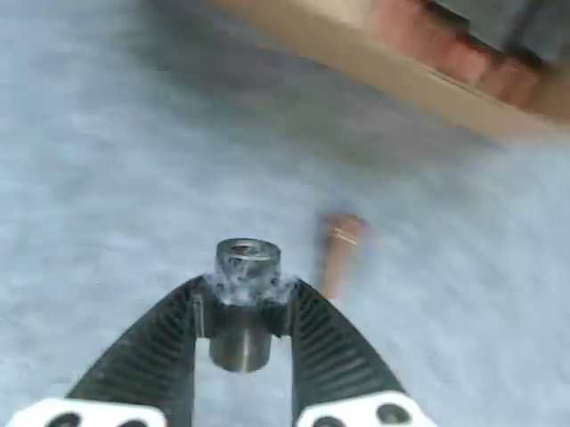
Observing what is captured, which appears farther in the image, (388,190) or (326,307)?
(388,190)

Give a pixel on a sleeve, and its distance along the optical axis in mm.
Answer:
(242, 260), 110 mm

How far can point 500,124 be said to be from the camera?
149mm

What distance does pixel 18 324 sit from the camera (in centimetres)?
20.3

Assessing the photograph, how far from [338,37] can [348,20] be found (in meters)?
0.05

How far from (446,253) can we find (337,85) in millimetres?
92

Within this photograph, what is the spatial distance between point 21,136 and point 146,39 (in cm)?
7.5

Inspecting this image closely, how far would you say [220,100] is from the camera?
0.18 m

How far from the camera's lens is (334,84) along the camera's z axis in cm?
18.0

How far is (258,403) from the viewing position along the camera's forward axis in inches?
7.93

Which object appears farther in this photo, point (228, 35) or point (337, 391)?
point (228, 35)

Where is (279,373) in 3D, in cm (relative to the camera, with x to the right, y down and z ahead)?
(0.0, 8.1, 19.9)

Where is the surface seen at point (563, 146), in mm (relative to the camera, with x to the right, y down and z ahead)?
(126, -27, 179)

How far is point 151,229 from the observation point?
193 mm

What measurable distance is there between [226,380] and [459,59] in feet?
0.60

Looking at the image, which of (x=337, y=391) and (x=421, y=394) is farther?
(x=421, y=394)

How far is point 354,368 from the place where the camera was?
0.289ft

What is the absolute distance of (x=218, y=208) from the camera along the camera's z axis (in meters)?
0.19
